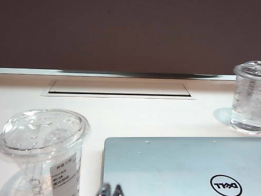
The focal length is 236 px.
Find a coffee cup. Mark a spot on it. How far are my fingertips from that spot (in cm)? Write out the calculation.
Where the fingertips would meet: pixel (112, 193), depth ≈ 9.5 cm
Coffee cup: pixel (43, 162), depth ≈ 22.6 cm
Forward = object depth - fingertip depth = 22.6 - 9.5 = 13.1 cm
Right of the fingertips ≈ -7.8 cm
Down from the fingertips ≈ 2.4 cm
Total distance = √(forward² + right² + down²) = √(13.1² + (-7.8)² + 2.4²) = 15.4 cm
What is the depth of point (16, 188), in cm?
31.6
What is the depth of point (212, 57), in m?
0.730
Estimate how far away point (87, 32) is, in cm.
66.9
